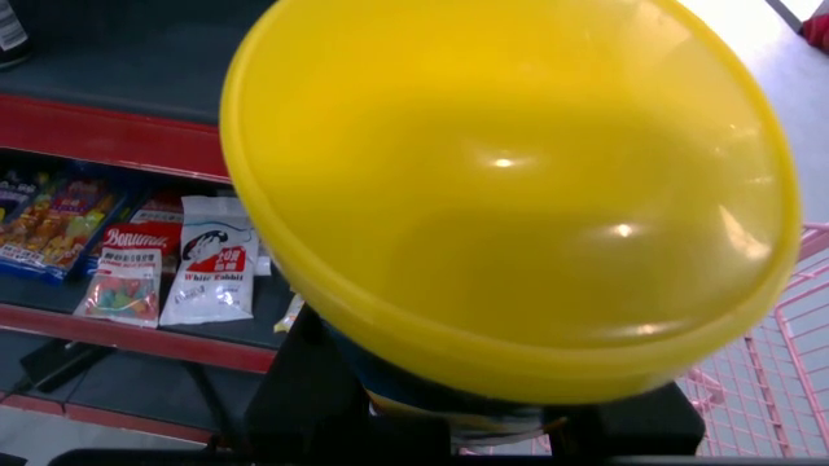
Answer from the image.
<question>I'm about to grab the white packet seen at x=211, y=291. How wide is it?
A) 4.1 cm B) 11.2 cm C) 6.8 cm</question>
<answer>B)</answer>
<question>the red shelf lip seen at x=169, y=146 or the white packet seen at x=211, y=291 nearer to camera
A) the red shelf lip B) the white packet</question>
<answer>A)</answer>
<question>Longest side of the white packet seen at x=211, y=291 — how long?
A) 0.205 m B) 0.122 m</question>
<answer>A)</answer>
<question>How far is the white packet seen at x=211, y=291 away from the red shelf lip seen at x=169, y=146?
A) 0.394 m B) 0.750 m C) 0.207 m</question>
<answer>A)</answer>
